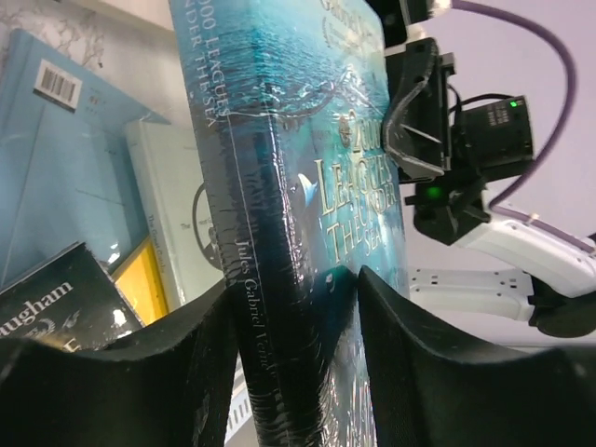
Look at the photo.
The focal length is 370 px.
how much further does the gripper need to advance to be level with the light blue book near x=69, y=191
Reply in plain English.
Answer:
Along the tool axis, the light blue book near x=69, y=191 sits beyond the tool tip by 12.8 centimetres.
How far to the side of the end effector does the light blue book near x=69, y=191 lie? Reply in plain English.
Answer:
To be in line with the light blue book near x=69, y=191, the fingertips should slide 18.9 centimetres to the left.
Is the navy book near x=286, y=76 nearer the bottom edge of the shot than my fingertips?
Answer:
No.
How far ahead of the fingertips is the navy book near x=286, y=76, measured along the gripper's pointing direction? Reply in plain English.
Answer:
Only counting the approach direction, the navy book near x=286, y=76 is forward of the fingertip plane by 2.7 centimetres.
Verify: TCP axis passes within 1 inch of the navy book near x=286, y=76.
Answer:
no
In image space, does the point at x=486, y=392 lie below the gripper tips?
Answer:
Yes.
